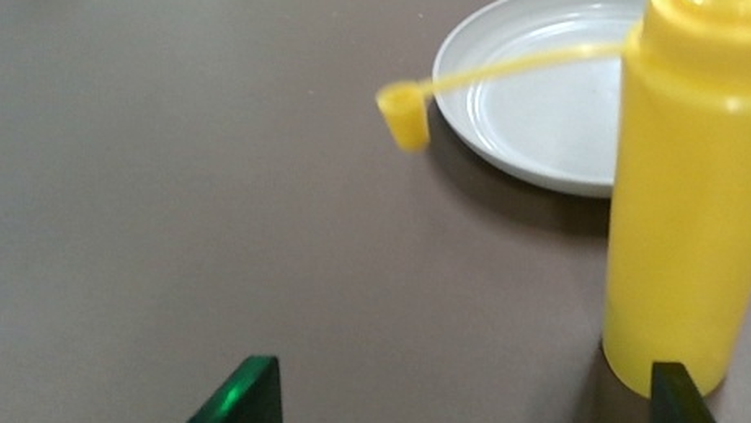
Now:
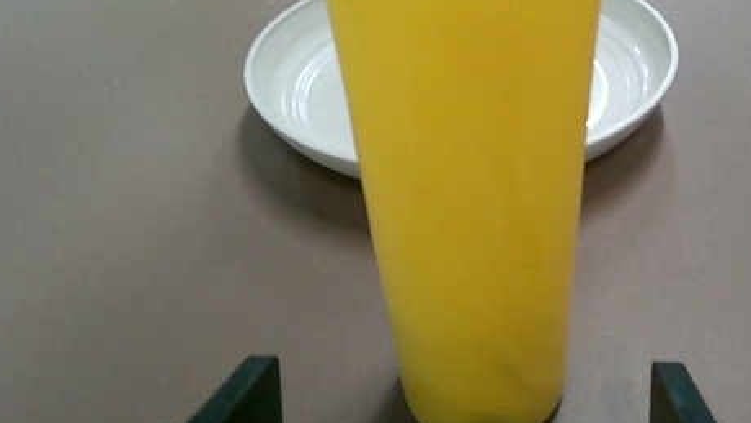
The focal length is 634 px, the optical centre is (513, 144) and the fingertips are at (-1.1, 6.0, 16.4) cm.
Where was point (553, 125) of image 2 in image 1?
out of view
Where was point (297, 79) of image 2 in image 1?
[477, 92]
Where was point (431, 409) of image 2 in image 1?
[635, 374]
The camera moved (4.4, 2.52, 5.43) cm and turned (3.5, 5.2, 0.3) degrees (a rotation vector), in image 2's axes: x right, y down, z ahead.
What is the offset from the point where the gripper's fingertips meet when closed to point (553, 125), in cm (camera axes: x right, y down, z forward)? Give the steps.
Match in image 1: out of view, so can't triangulate
Estimated depth ~ 10.9 cm
Right of the camera = (x - centre x) * depth / focal length = (553 - 513) * 10.9 / 634 = 0.7 cm
Down from the camera = (y - centre y) * depth / focal length = (125 - 144) * 10.9 / 634 = -0.3 cm
From the fingertips = (right, down, depth) - fingertips = (0.7, -0.3, 10.9) - (-1.1, 6.0, 16.4) = (1.8, -6.3, -5.5) cm
Between the fingers? no
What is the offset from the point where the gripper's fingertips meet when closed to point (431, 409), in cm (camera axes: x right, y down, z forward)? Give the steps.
Match in image 1: (635, 374)
Lens distortion: small
Corrected for the turn = (635, 374) rotated by (-3.5, -5.2, -0.3) degrees = (580, 415)
Shift in x = 580 - 431 = 149 px
Pixels from centre = 580 - 513 = 67 px
Depth = (focal length * move right - pixels from centre * move ahead) / shift = (634 * 4.4 - 67 * 5.43) / 149 = (2789.6 - 363.81) / 149 = 2425.79 / 149 = 16.3 cm
Right of the camera = (x - centre x) * depth / focal length = (431 - 513) * 16.3 / 634 = -2.1 cm
Down from the camera = (y - centre y) * depth / focal length = (409 - 144) * 16.3 / 634 = 6.8 cm
From the fingertips = (right, down, depth) - fingertips = (-2.1, 6.8, 16.3) - (-1.1, 6.0, 16.4) = (-1.0, 0.8, -0.1) cm
Between the fingers? yes
